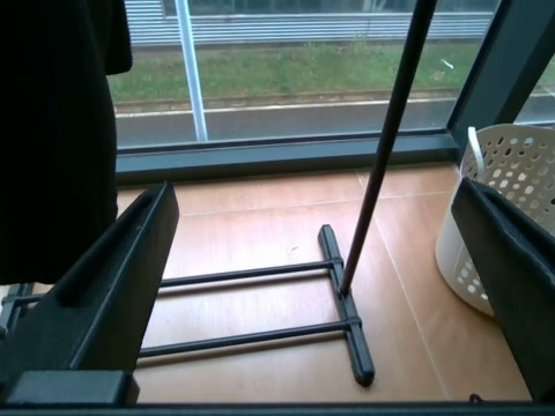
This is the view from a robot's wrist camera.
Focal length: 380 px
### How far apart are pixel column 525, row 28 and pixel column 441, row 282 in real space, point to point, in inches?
26.1 in

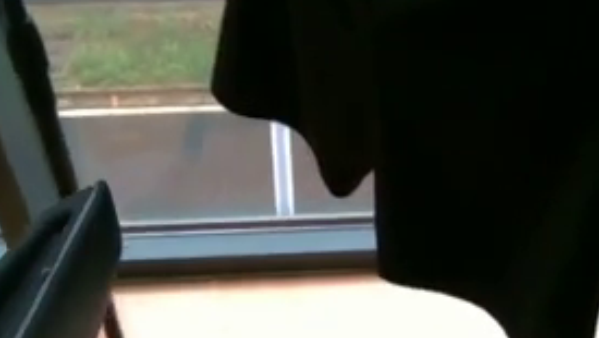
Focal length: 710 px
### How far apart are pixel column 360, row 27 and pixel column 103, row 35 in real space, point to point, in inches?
27.7 in

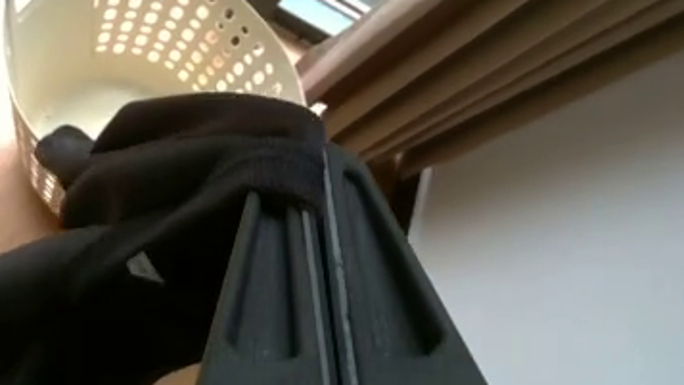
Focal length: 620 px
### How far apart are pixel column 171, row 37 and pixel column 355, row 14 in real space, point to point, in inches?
16.8 in

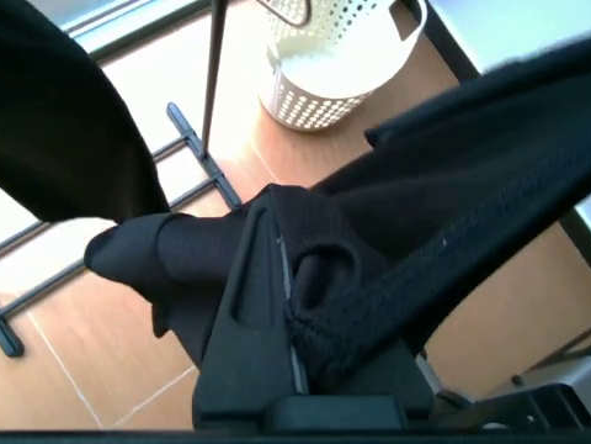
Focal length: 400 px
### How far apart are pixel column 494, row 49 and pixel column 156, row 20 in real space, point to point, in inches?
43.9 in

